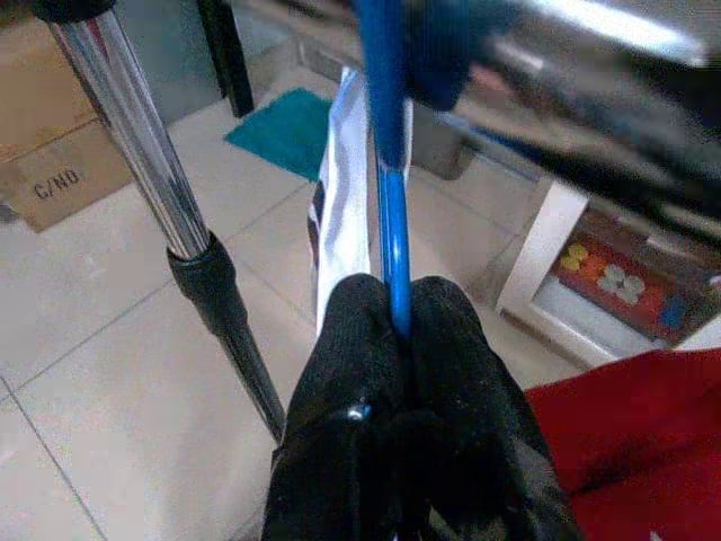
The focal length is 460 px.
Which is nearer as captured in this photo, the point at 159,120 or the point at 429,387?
the point at 429,387

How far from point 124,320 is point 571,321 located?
0.953m

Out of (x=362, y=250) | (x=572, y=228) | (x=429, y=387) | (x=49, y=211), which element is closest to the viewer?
(x=429, y=387)

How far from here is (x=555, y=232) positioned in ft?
2.530

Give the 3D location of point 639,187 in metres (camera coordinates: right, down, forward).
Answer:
(0.046, -0.012, 0.074)

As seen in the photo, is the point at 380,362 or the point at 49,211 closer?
the point at 380,362

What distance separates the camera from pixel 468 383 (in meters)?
0.064

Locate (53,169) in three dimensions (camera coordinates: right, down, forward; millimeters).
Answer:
(-751, -233, 1129)

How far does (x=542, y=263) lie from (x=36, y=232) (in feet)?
4.022

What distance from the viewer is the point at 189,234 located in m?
0.226

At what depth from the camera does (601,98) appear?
7.2 centimetres

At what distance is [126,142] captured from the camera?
18.2 cm

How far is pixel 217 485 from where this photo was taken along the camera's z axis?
2.682 ft

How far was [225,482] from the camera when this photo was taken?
81.8cm

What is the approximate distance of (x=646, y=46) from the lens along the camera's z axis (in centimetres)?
6.8

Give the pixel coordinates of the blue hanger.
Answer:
(389, 213)

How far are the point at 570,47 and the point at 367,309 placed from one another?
52 millimetres
